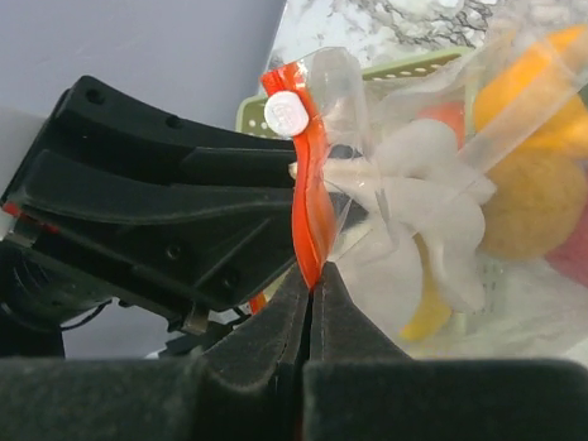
**Which of point (x=258, y=181) and point (x=149, y=61) is the camera farther from?**
Point (x=149, y=61)

**At what distance from the camera does point (x=119, y=48) appear?**
60.4 cm

**For this image, is point (x=39, y=18) less than 100 cm away from the camera? Reply YES or NO.**
YES

